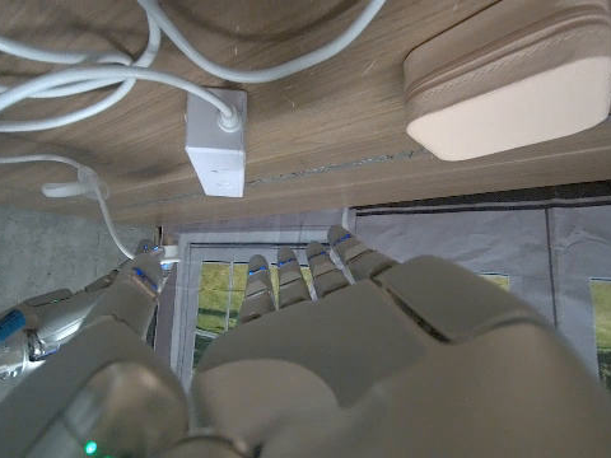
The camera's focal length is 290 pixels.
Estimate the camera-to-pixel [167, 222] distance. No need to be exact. 87 centimetres
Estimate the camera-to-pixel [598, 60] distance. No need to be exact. 13 centimetres
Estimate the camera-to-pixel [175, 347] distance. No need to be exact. 89 centimetres
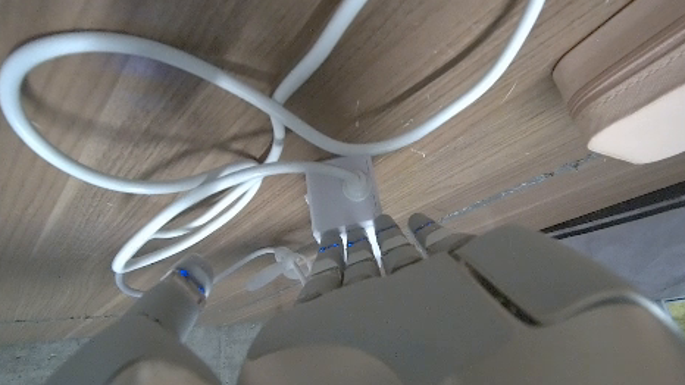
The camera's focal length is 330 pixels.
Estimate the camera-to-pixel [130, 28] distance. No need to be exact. 9 centimetres
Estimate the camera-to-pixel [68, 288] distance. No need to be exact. 27 centimetres
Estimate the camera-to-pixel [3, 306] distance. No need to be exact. 28 centimetres
